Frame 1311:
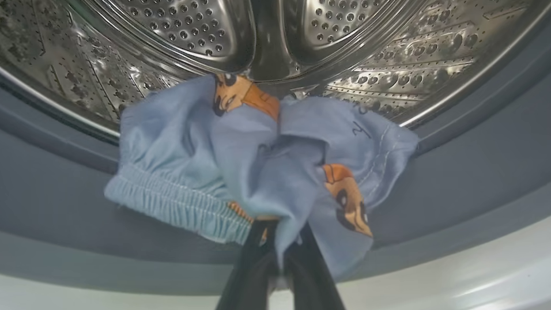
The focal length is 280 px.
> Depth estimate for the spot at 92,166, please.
15.0 centimetres.
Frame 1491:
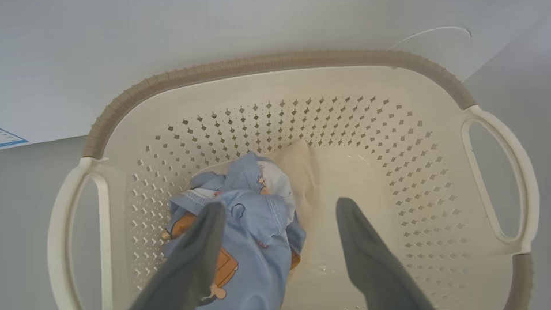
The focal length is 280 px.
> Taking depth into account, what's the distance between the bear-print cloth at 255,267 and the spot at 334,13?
20.1 centimetres.
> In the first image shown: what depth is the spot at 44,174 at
12.8 centimetres.
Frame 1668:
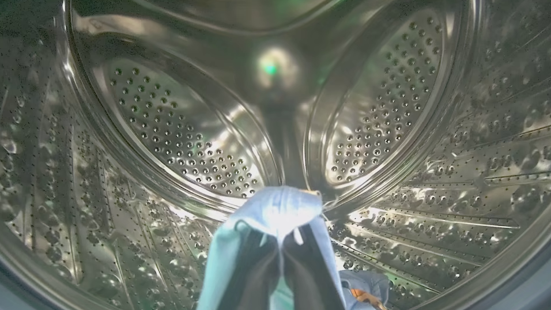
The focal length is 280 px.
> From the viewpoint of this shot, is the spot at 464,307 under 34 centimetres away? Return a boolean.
True
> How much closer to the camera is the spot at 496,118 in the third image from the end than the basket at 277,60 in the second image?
9.0 centimetres.
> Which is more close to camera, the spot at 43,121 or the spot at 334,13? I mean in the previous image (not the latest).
The spot at 334,13.
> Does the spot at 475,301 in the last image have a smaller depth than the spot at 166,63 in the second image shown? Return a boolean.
True
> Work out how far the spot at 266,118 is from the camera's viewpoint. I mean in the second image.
27.5 centimetres.
